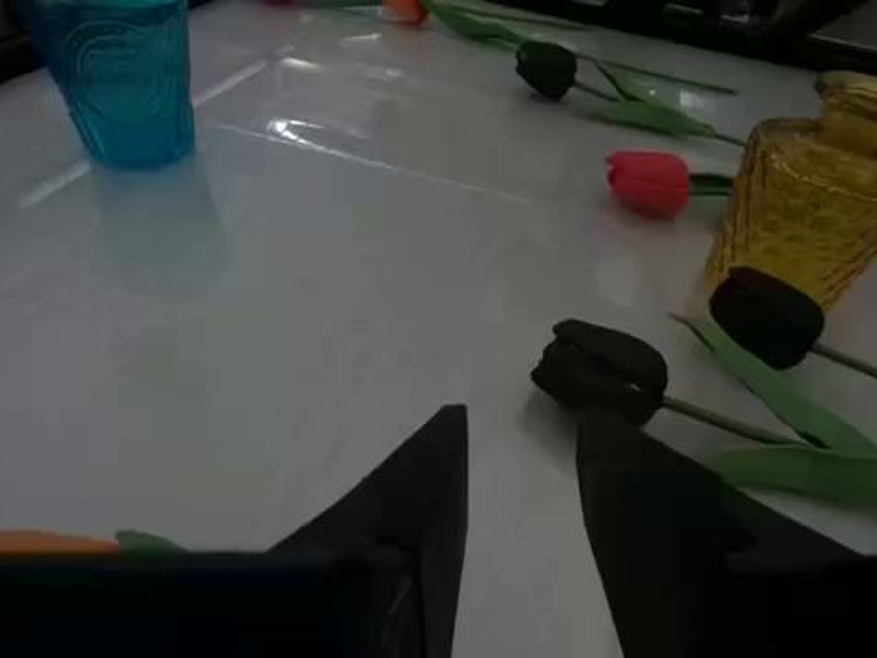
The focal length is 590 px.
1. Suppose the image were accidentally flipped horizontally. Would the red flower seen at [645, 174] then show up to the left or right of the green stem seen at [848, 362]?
Right.
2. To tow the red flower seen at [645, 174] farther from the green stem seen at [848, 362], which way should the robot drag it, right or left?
Left.
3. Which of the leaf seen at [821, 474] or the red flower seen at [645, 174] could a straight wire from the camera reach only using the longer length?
The red flower.
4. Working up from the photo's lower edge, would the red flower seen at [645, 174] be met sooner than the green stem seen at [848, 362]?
No.
